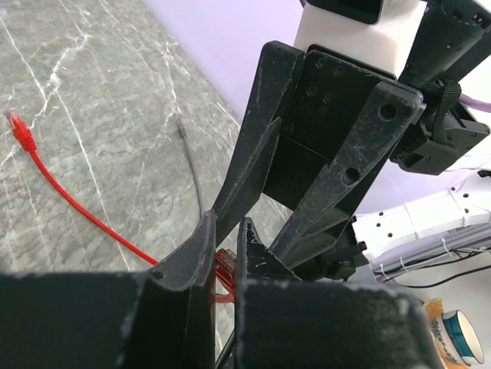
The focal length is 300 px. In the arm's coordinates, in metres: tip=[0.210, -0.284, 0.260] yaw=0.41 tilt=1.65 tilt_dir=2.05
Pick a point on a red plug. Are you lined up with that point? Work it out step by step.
Red plug: at (23, 134)
Spot straight below the gripper: (71, 343)
Error right in the picture ≈ -0.142 m
Error up in the picture ≈ 0.196 m
Picture right, in the arm's axes = (cos(yaw), sin(yaw)) = (cos(0.41), sin(0.41)) = (0.917, 0.399)
Picture up, in the arm's axes = (-sin(yaw), cos(yaw)) = (-0.399, 0.917)
Move = error right × picture right + error up × picture up = -0.142 × (0.917, 0.399) + 0.196 × (-0.399, 0.917) = (-0.208, 0.123) m
New position = tip + move = (0.210, -0.284) + (-0.208, 0.123) = (0.002, -0.161) m
Distance to move = √((-0.208)² + 0.123²) = 0.242 m
Lined up (within 0.02 m)? 0.242 ≥ 0.02, so no
